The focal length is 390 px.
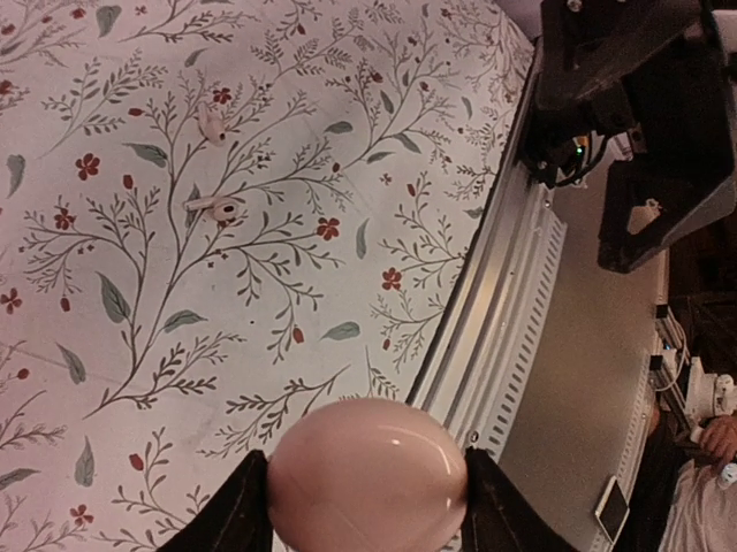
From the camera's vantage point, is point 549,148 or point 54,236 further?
point 549,148

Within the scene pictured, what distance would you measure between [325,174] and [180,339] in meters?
0.153

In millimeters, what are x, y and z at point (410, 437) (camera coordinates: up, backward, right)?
(-36, -79, 10)

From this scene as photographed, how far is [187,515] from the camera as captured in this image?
0.194 meters

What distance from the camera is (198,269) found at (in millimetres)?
224

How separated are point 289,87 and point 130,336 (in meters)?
0.208

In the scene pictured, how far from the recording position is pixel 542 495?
368mm

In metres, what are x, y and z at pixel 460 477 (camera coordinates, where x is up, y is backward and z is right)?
(-0.047, -0.080, 0.022)

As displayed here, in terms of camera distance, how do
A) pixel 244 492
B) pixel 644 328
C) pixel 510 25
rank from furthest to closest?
1. pixel 644 328
2. pixel 510 25
3. pixel 244 492

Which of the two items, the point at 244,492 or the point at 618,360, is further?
the point at 618,360

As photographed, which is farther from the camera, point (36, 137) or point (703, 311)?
point (703, 311)

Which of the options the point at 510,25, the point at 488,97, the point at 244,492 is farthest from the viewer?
the point at 510,25

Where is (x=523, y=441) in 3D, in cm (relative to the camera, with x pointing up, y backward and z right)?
(-17.6, -35.7, 16.3)

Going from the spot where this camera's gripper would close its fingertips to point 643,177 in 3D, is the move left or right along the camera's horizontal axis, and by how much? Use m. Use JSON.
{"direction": "right", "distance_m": 0.128}

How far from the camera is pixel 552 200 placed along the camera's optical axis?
43.9cm

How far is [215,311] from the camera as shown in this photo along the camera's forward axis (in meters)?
0.226

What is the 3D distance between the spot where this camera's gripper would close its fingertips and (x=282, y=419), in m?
0.160

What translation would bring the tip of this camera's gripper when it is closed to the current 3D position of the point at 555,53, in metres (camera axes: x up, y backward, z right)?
(0.128, -0.018, 0.066)

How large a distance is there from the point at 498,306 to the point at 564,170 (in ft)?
0.781

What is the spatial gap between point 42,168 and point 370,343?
0.826 feet

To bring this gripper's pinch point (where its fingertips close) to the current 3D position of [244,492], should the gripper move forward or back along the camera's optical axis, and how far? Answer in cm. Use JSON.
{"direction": "back", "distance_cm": 2.1}

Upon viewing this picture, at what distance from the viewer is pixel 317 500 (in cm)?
7.4

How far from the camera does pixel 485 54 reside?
1.387 feet

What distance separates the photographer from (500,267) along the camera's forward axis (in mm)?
367

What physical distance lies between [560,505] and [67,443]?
0.507m

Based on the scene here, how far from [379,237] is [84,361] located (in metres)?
0.220

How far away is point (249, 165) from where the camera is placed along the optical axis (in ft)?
0.820
